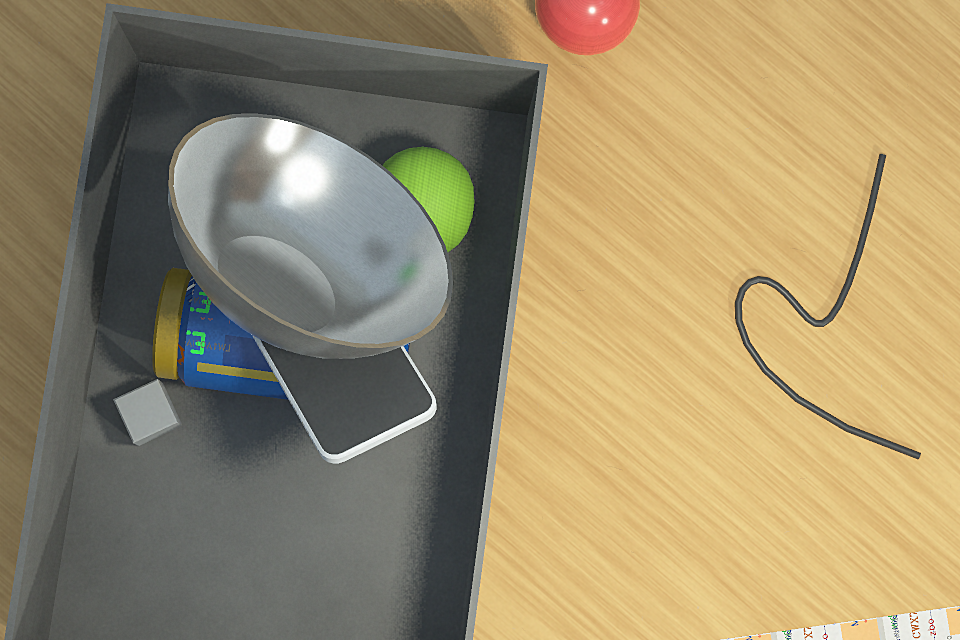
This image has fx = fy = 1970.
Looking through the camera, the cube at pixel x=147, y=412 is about 121 cm away.
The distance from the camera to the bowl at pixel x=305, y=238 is 118 cm.
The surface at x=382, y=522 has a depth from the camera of 124 cm.
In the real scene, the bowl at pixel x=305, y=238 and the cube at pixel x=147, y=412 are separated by 15 cm, point to point.
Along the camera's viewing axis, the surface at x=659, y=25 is 128 cm out.
